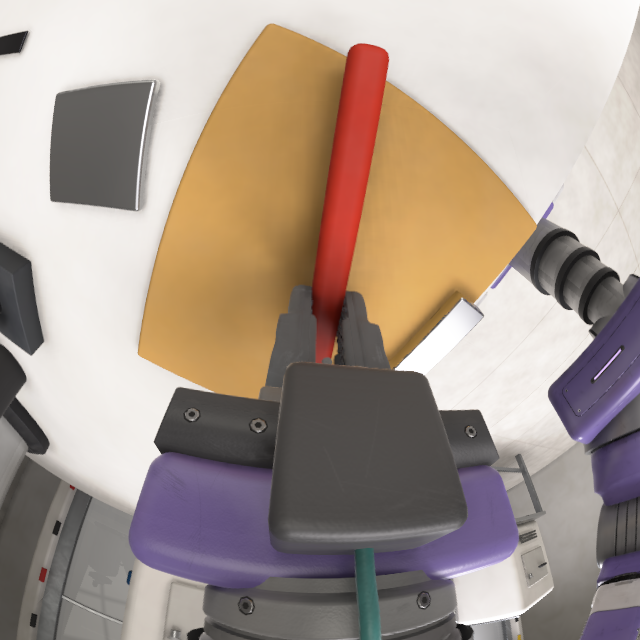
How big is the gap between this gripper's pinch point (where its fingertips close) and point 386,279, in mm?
50

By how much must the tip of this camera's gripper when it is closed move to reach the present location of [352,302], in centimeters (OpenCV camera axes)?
(1.4, -0.3, -1.7)

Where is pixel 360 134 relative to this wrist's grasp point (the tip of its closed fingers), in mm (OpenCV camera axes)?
(14, -70, -62)

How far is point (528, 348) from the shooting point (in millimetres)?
1360

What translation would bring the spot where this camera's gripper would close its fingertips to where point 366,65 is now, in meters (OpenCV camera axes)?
(0.016, -0.096, -0.080)

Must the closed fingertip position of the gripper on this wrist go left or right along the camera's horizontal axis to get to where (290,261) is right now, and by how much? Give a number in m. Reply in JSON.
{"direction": "left", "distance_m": 0.021}

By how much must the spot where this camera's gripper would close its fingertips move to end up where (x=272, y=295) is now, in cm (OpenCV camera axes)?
(-3.5, -1.0, 2.8)

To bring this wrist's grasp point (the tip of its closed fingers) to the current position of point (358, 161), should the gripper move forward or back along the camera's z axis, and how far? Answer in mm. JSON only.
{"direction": "back", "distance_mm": 55}

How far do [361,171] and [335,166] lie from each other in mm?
11

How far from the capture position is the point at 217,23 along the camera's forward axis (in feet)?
0.287

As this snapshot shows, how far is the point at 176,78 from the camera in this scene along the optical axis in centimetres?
10.7

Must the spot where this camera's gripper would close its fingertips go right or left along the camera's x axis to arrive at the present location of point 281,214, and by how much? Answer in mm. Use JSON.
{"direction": "left", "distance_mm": 25}

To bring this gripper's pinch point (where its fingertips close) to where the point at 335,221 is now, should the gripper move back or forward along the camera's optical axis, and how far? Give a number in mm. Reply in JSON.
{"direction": "back", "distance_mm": 39}

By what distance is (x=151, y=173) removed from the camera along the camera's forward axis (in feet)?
0.464

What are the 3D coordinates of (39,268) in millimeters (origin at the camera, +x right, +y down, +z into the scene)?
(-278, -51, 173)

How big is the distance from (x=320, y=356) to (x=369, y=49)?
161 millimetres

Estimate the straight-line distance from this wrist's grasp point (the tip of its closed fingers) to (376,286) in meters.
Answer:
0.045

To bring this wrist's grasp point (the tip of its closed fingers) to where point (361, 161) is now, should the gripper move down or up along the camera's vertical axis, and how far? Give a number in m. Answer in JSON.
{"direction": "up", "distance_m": 0.060}

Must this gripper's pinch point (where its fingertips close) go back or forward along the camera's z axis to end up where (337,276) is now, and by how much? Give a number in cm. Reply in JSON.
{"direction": "back", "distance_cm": 2.4}
